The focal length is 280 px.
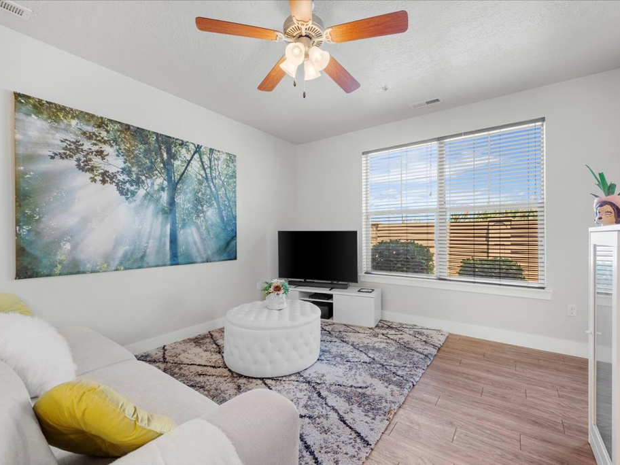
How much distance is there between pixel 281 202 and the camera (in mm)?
4446

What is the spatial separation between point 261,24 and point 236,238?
7.85 feet

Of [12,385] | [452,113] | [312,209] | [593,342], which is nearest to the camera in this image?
[12,385]

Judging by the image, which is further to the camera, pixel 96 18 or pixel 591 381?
pixel 96 18

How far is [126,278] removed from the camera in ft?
8.91

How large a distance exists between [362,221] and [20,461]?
146 inches

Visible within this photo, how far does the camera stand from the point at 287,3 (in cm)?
183

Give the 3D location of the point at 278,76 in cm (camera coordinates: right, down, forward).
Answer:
(-23, -115, 207)

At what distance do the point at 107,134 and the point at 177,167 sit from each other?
658 mm

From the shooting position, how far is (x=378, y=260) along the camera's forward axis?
3950 millimetres

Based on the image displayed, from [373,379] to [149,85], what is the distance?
348 cm

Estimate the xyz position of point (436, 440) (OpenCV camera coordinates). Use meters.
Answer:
(0.74, 1.21, 1.60)

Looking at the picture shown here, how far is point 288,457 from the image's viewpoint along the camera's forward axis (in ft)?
3.30

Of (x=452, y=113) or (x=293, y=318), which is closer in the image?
(x=293, y=318)

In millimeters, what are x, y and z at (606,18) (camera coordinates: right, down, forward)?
(2032, -1466, 1839)

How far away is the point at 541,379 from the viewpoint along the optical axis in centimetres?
221

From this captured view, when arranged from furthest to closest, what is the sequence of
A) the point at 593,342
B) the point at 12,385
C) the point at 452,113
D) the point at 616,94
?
the point at 452,113 > the point at 616,94 > the point at 593,342 > the point at 12,385

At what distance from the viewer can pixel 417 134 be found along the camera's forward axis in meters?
3.53

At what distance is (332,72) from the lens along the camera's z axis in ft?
6.49

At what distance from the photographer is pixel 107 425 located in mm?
749

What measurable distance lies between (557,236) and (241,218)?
355 cm

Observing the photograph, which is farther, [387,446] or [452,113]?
[452,113]

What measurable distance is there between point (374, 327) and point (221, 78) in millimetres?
3199
